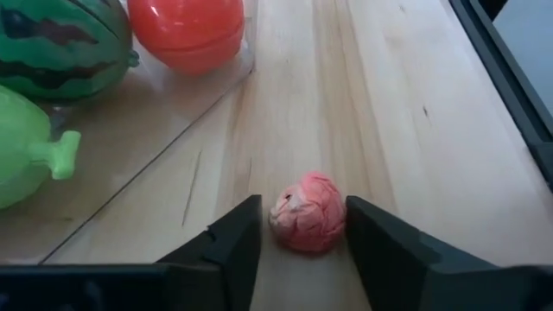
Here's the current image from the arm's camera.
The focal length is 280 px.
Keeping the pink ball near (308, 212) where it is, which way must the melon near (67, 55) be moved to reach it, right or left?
right
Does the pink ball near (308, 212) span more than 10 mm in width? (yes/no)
yes
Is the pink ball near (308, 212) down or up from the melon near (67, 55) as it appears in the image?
down
